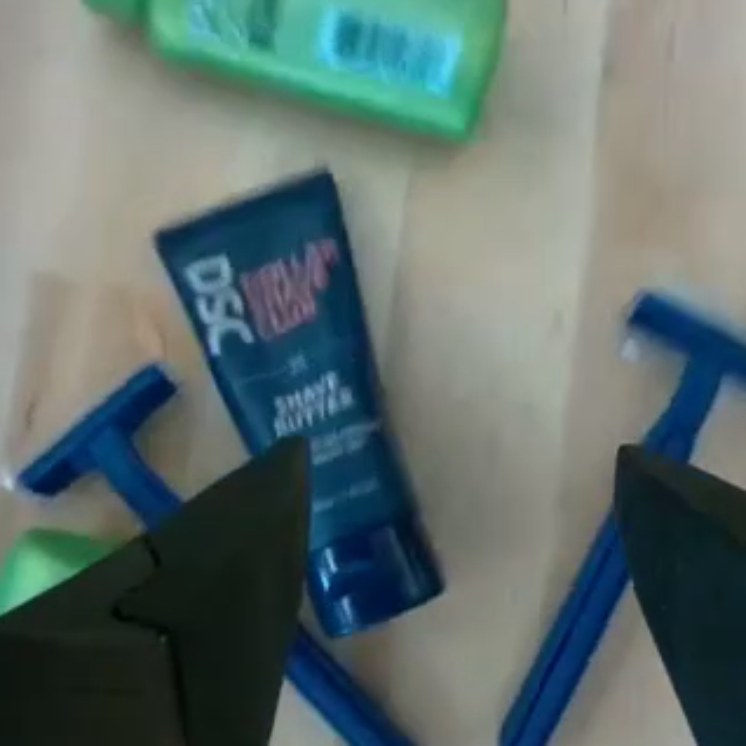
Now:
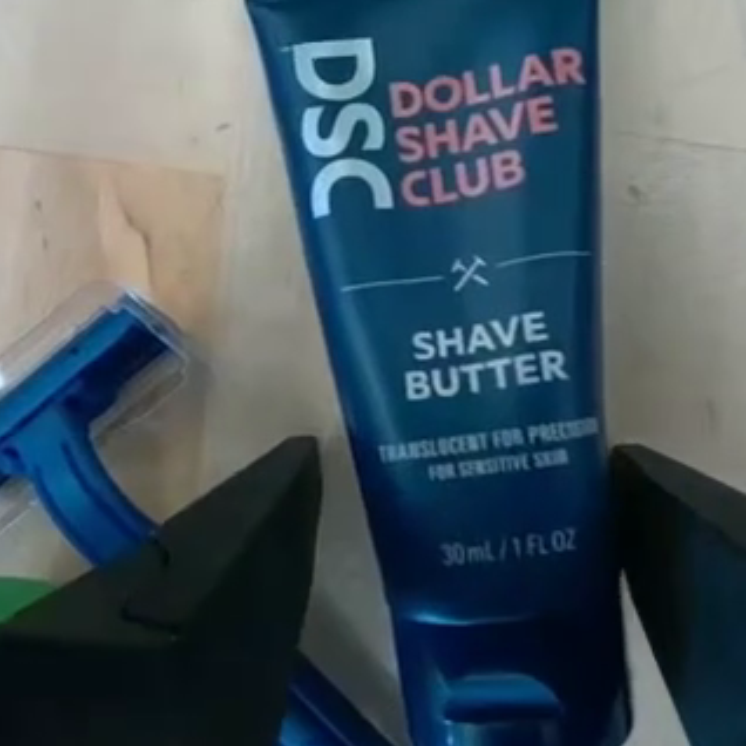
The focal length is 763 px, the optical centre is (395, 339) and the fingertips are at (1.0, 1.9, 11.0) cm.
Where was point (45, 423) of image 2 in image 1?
[106, 435]
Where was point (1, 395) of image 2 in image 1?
[78, 421]
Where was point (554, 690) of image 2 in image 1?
[372, 563]
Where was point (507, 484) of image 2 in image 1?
[336, 463]
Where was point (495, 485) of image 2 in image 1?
[330, 465]
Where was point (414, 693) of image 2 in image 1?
[314, 590]
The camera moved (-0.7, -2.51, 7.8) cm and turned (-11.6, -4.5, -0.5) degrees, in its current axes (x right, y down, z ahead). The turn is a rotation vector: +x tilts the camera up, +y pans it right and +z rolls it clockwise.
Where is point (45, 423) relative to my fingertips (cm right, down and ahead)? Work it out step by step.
In image 1: (106, 435)
Lens distortion: small
Without the rotation = (106, 435) rotated by (11.6, 4.5, 0.5) degrees = (174, 277)
Shift in y = 277 - 423 = -146 px
Pixels from centre = 277 - 339 = -62 px
Depth = (focal length * move down - pixels from centre * move ahead) / shift = (763 * (-2.51) - (-62) * 7.8) / (-146) = (-1915.13 - (-483.6)) / (-146) = -1431.53 / (-146) = 9.8 cm
Right of the camera = (x - centre x) * depth / focal length = (45 - 395) * 9.8 / 763 = -4.5 cm
Down from the camera = (y - centre y) * depth / focal length = (423 - 339) * 9.8 / 763 = 1.1 cm
From the fingertips = (right, down, depth) - fingertips = (-4.5, 1.1, 9.8) - (1.0, 1.9, 11.0) = (-5.5, -0.8, -1.2) cm
Would the fingertips close on that exact spot? no
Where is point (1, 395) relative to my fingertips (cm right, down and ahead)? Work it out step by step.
In image 1: (78, 421)
Lens distortion: small
Without the rotation = (78, 421) rotated by (11.6, 4.5, 0.5) degrees = (147, 263)
Shift in x = 147 - 1 = 146 px
Pixels from centre = 147 - 395 = -248 px
Depth = (focal length * move right - pixels from centre * move ahead) / shift = (763 * (-0.7) - (-248) * 7.8) / 146 = (-534.1 - (-1934.4)) / 146 = 1400.3 / 146 = 9.6 cm
Right of the camera = (x - centre x) * depth / focal length = (1 - 395) * 9.6 / 763 = -5.0 cm
Down from the camera = (y - centre y) * depth / focal length = (395 - 339) * 9.6 / 763 = 0.7 cm
From the fingertips = (right, down, depth) - fingertips = (-5.0, 0.7, 9.6) - (1.0, 1.9, 11.0) = (-6.0, -1.2, -1.4) cm
Would the fingertips close on that exact spot? no
